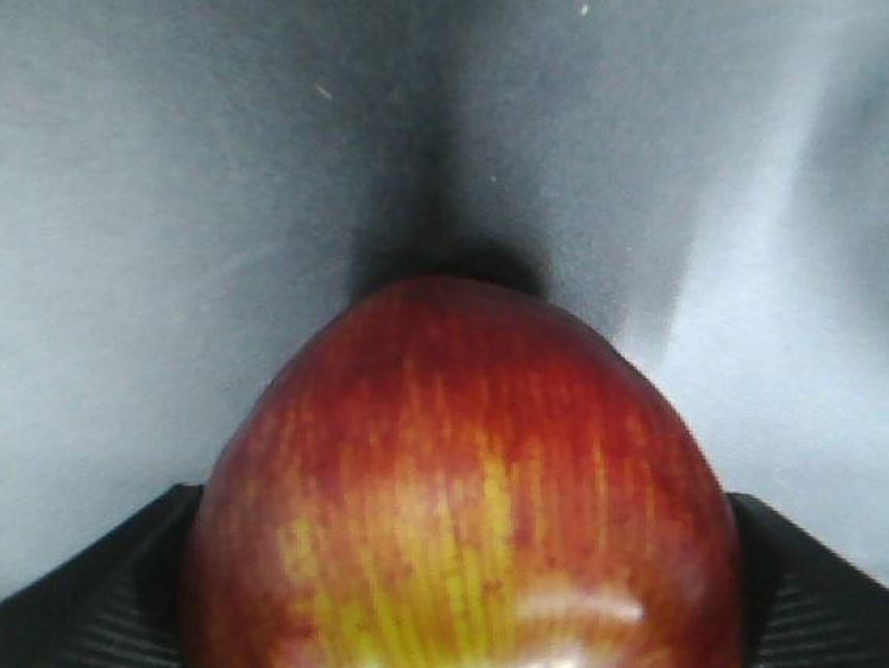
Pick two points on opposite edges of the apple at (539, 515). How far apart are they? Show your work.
Actual size ~ 6.8 cm
Edge pixels: (198, 515), (731, 515)
Size in pixels = 731 - 198 = 533 px
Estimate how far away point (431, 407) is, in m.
0.09
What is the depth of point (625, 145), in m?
0.14
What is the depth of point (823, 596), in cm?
8.9
